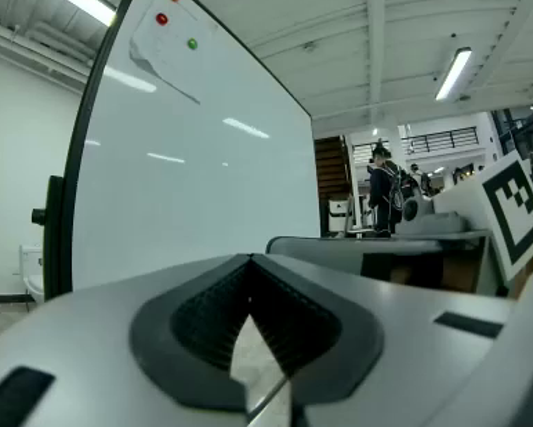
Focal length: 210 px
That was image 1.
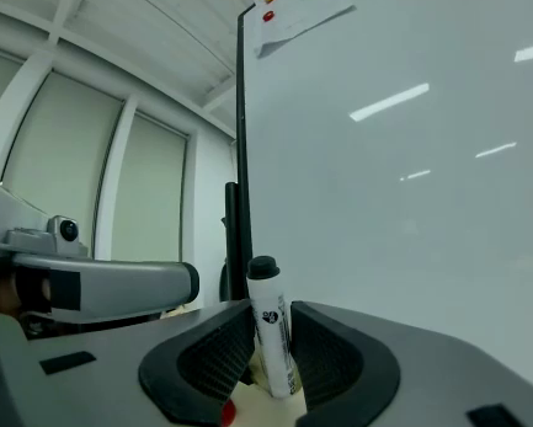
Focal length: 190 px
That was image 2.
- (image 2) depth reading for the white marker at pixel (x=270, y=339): 0.10 meters.
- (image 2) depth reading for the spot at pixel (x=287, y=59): 0.24 meters.
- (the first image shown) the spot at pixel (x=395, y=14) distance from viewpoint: 1.27 meters.
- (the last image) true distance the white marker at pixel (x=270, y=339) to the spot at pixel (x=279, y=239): 0.13 meters.
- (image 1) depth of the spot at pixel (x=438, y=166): 4.12 meters.
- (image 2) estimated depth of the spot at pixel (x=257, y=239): 0.24 meters.
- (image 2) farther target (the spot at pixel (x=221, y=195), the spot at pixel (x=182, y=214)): The spot at pixel (x=221, y=195).
